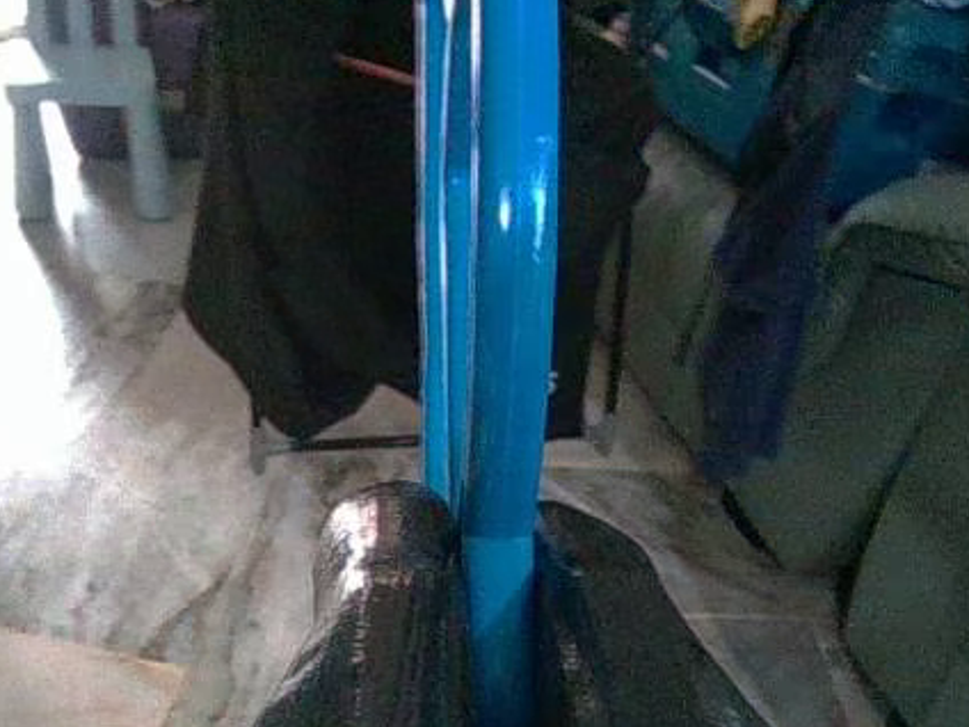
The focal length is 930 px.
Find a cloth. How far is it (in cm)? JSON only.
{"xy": [764, 252], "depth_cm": 82.8}
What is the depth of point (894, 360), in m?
0.965
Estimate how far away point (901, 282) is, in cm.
94.3
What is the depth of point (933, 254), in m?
0.904
